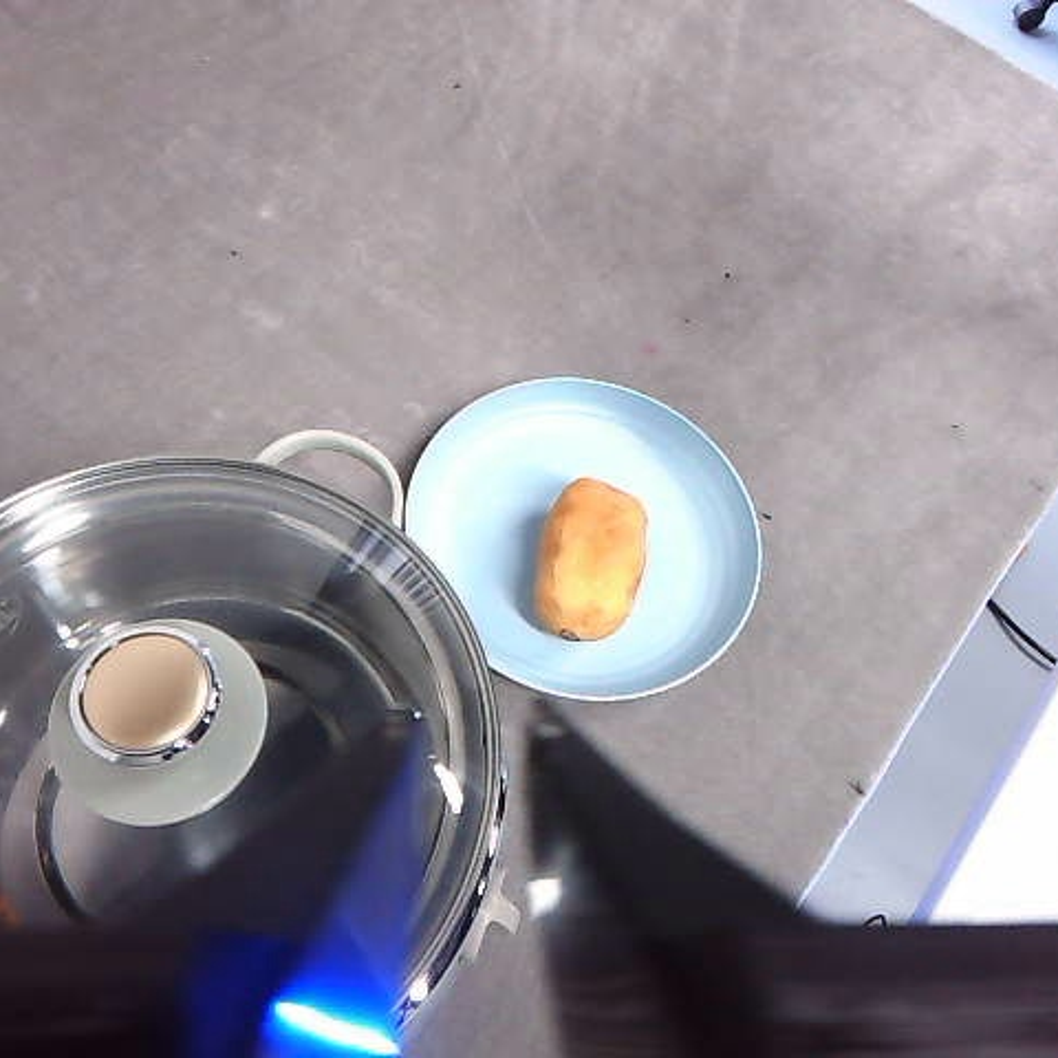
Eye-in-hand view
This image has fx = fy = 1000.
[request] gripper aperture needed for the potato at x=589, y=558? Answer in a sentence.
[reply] The width of the potato at x=589, y=558 is 6cm.
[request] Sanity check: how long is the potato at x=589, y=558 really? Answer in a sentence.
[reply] In the real world, the longest dimension of the potato at x=589, y=558 is about 9cm.
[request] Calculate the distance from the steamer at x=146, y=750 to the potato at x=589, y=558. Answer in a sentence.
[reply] The estimated distance from the potato at x=589, y=558 to the steamer at x=146, y=750 is 26cm.
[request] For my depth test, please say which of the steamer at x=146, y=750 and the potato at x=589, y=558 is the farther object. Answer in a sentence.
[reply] When the steamer at x=146, y=750 and the potato at x=589, y=558 are compared by camera distance, the farther is the potato.
